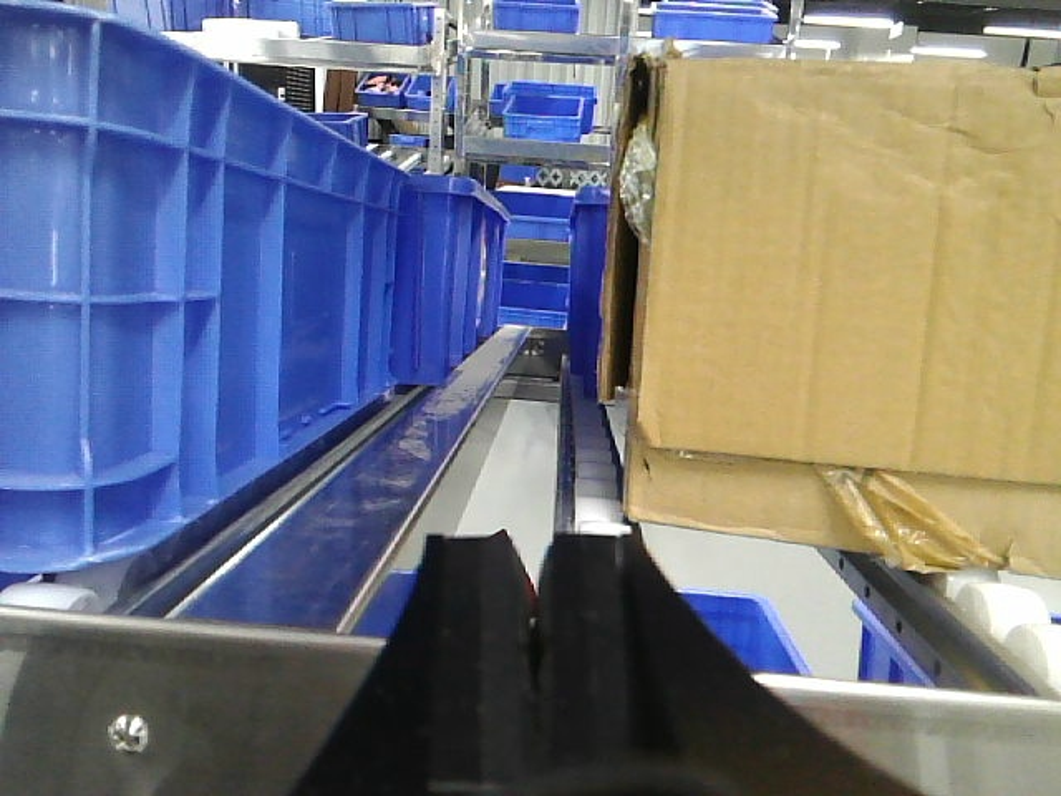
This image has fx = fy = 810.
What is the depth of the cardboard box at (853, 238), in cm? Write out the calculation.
Physical size ≈ 19.1 cm
Opposite edges: (841, 548), (860, 62)
Size in pixels = sqrt((860 - 841)^2 + (548 - 62)^2) = 486 px
Distance = focal length * physical size / size in pixels = 810 * 19.1 / 486 = 31.8 cm
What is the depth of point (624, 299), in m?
0.366
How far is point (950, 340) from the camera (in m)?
0.311
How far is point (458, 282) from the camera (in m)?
0.693
